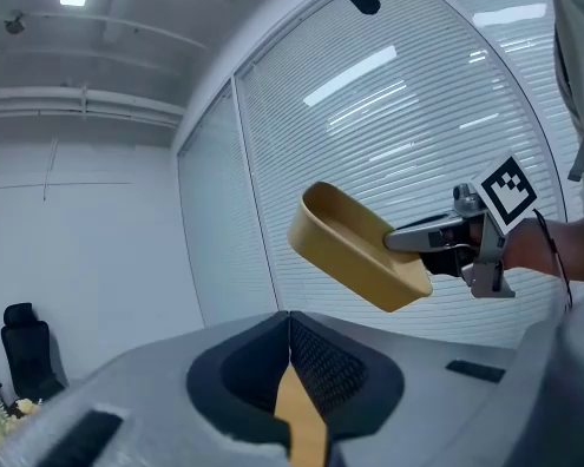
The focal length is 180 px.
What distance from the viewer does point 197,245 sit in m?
1.38

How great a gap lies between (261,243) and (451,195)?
0.76 meters

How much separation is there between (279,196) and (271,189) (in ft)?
0.18

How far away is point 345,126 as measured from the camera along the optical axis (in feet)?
1.83

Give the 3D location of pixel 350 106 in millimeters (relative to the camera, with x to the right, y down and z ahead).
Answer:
(212, -447, 531)

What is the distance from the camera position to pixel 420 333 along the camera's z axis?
0.47m

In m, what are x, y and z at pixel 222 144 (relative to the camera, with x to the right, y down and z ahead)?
(-0.444, -0.569, 1.014)

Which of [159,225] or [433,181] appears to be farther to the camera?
[159,225]

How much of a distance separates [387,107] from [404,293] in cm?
59.5

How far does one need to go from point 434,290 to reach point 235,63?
159.8cm

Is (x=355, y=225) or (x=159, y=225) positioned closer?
(x=355, y=225)

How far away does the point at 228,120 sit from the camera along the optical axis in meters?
0.96

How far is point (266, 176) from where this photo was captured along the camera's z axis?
0.82 m

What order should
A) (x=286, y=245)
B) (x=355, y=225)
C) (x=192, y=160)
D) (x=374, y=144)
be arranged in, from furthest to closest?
(x=192, y=160) > (x=286, y=245) > (x=374, y=144) > (x=355, y=225)

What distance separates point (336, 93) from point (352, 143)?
219 millimetres

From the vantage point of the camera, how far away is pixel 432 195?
42.7cm

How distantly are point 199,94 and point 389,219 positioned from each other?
5.726ft

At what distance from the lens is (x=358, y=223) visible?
0.783 feet

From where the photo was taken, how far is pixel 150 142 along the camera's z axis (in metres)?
1.52

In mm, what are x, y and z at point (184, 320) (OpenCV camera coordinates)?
(-1038, 858, 1490)

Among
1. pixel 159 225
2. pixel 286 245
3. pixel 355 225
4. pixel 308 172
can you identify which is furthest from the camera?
pixel 159 225

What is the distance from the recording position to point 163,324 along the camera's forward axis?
1363mm
